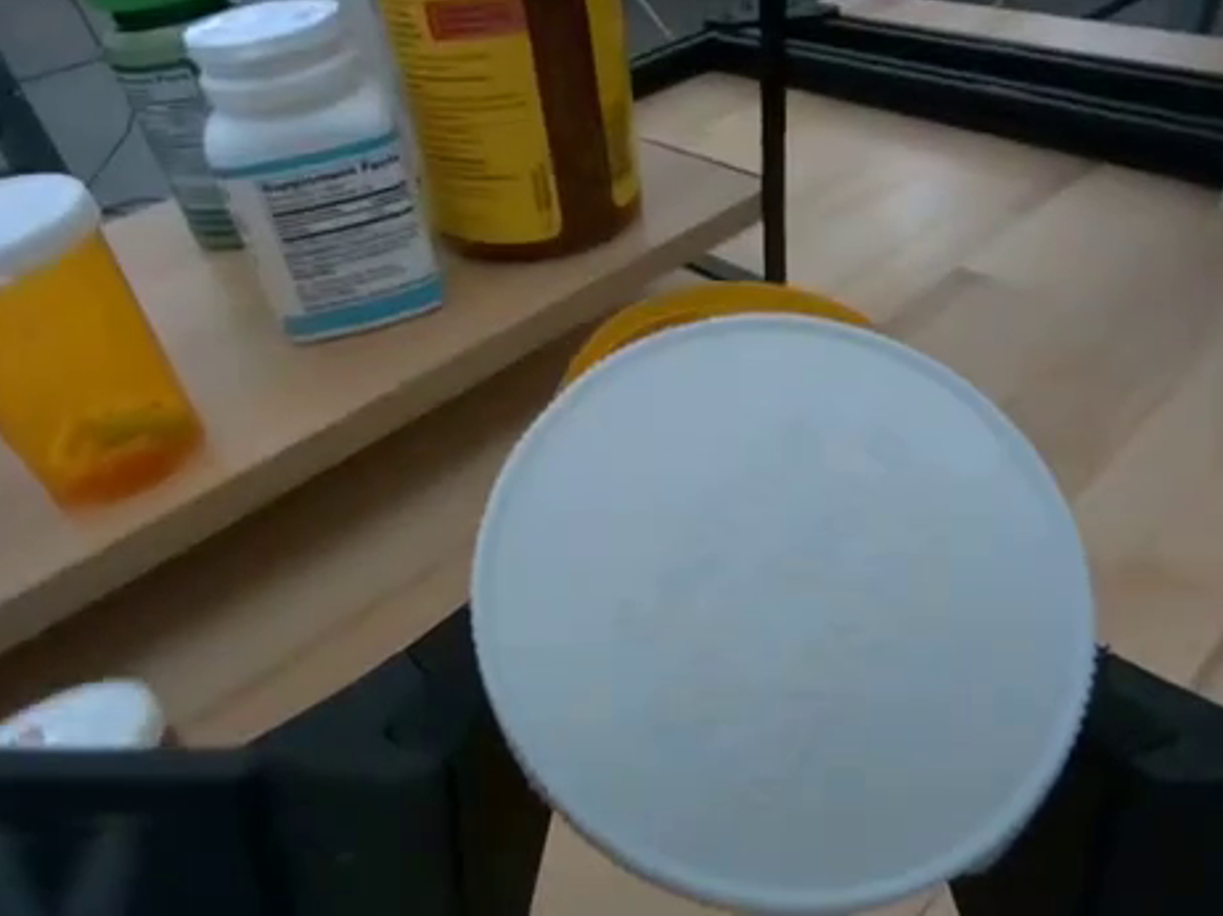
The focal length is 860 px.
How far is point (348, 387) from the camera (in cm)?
23.3
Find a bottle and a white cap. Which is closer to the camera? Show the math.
Bottle: at (303, 144), depth ≈ 21.4 cm
White cap: at (787, 602), depth ≈ 6.0 cm
Comparison: 6.0 < 21.4
Closer to the camera: white cap
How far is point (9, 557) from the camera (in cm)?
19.5
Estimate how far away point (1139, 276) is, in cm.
31.8
